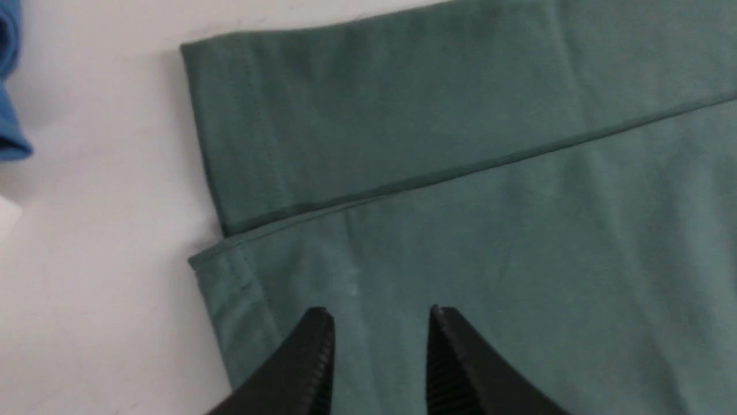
depth reading for pixel x=57, y=370 - 19 cm
pixel x=163, y=47 depth from viewpoint - 19 cm
pixel x=443, y=179 camera distance - 20 cm
lens-to-pixel x=261, y=45 distance - 20 cm
pixel x=473, y=31 depth from viewpoint - 20 cm
lens-to-pixel x=169, y=101 distance - 19 cm
direct distance pixel x=40, y=245–pixel x=169, y=101 - 7 cm
